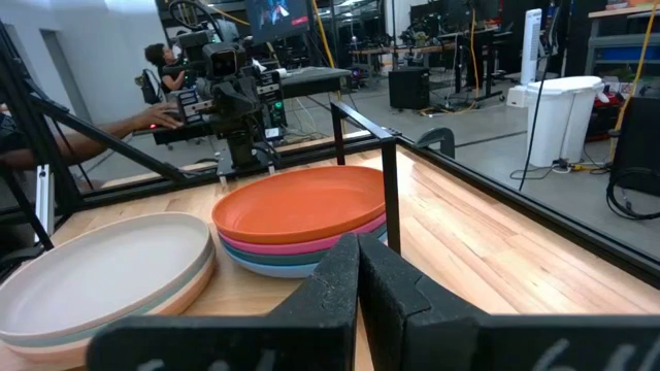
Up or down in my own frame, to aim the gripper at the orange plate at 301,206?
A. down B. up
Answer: A.
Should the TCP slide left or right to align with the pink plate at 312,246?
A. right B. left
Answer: B.
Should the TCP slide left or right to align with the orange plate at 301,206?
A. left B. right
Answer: A.
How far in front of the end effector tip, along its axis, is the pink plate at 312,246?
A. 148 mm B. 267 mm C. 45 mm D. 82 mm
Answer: A.
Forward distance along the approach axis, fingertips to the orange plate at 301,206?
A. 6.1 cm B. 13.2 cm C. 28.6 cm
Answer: C.
